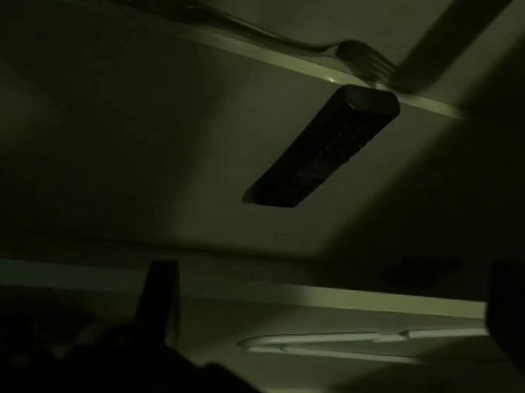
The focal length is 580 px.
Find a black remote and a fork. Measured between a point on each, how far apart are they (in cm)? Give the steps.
Black remote: at (359, 112), depth ≈ 45.6 cm
Fork: at (362, 58), depth ≈ 44.6 cm
Offset across the image ≈ 4.0 cm
Depth offset = 45.6 - 44.6 = 1.0 cm
Straight-line distance = √(offset across the image² + depth offset²) = √(4.0² + 1.0²) = 4.1 cm
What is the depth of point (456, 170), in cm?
62.1
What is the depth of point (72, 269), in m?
0.290
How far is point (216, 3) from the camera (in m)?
0.387
